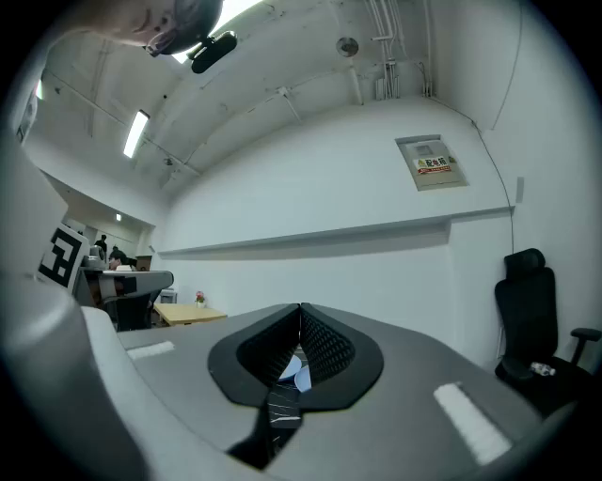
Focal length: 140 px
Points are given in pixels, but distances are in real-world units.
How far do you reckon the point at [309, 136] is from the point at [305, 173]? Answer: Estimated: 21.4 in.
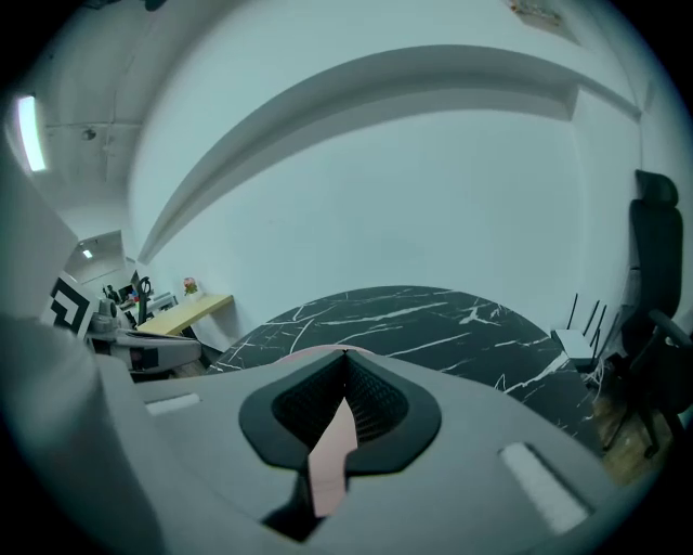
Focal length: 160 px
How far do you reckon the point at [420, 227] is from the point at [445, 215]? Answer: Estimated: 3.7 in.
